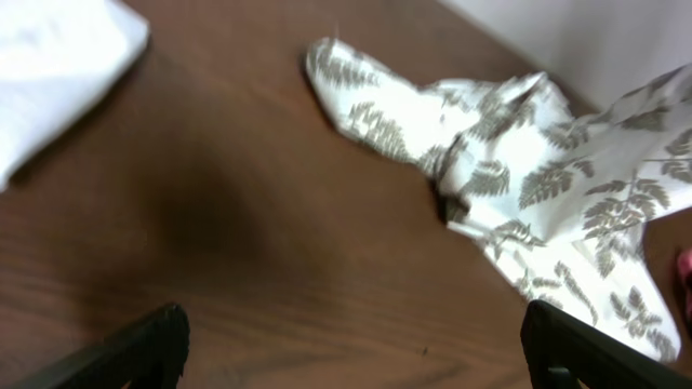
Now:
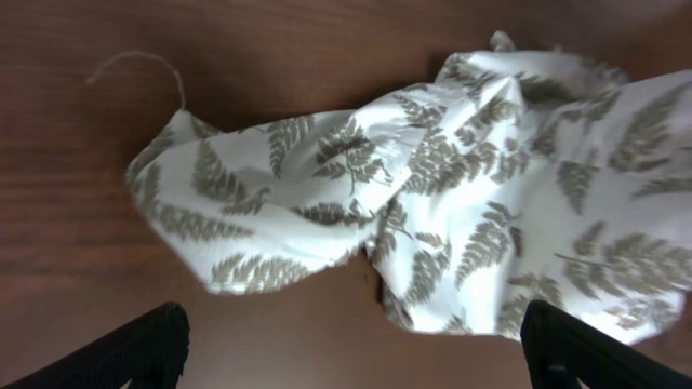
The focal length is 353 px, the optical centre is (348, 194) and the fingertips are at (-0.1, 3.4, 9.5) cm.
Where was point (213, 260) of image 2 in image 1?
[353, 102]
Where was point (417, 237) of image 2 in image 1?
[478, 162]
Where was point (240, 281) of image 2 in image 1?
[366, 124]
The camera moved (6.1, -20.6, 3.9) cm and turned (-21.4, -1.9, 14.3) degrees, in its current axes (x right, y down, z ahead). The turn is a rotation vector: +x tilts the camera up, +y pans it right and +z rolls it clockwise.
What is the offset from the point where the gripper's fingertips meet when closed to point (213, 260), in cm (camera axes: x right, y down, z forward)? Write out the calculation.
In image 1: (353, 102)
Lens distortion: small
Corrected for the turn = (353, 102) rotated by (21.4, 1.9, -14.3) degrees = (321, -60)
Shift in y = -60 - 260 = -320 px
Pixels from centre = -60 - 194 = -254 px
Depth = (focal length * move down - pixels from centre * move ahead) / shift = (353 * (-20.6) - (-254) * 3.9) / (-320) = (-7271.8 - (-990.6)) / (-320) = -6281.2 / (-320) = 19.6 cm
Right of the camera = (x - centre x) * depth / focal length = (213 - 348) * 19.6 / 353 = -7.5 cm
Down from the camera = (y - centre y) * depth / focal length = (260 - 194) * 19.6 / 353 = 3.7 cm
From the fingertips = (right, down, depth) - fingertips = (-7.5, 3.7, 19.6) - (-0.1, 3.4, 9.5) = (-7.4, 0.3, 10.1) cm
Is that point where the fingertips would close? no
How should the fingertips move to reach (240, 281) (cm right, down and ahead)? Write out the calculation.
In image 1: (366, 124)
Lens distortion: small
Corrected for the turn = (366, 124) rotated by (21.4, 1.9, -14.3) degrees = (342, -35)
Shift in y = -35 - 281 = -316 px
Pixels from centre = -35 - 194 = -229 px
Depth = (focal length * move down - pixels from centre * move ahead) / shift = (353 * (-20.6) - (-229) * 3.9) / (-316) = (-7271.8 - (-893.1)) / (-316) = -6378.7 / (-316) = 20.2 cm
Right of the camera = (x - centre x) * depth / focal length = (240 - 348) * 20.2 / 353 = -6.2 cm
Down from the camera = (y - centre y) * depth / focal length = (281 - 194) * 20.2 / 353 = 5.0 cm
From the fingertips = (right, down, depth) - fingertips = (-6.2, 5.0, 20.2) - (-0.1, 3.4, 9.5) = (-6.1, 1.6, 10.7) cm
Is that point where the fingertips would close? no
